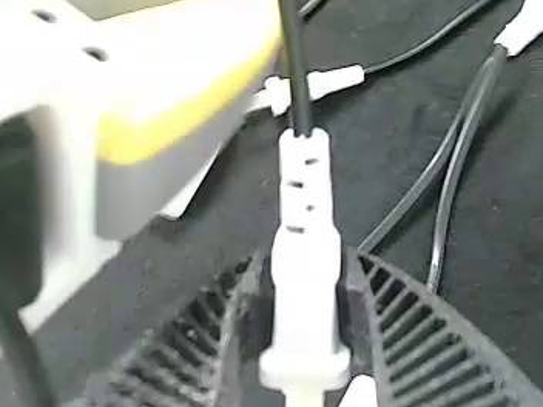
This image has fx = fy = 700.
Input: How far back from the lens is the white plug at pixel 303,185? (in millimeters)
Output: 110 mm
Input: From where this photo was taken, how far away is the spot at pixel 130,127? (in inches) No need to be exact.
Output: 4 in
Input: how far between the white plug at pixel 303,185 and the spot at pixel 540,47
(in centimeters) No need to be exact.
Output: 20 cm
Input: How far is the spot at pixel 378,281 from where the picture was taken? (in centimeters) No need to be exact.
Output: 12 cm
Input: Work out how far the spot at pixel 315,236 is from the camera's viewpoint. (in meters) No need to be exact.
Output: 0.11 m
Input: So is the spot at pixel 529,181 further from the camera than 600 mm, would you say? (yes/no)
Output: no
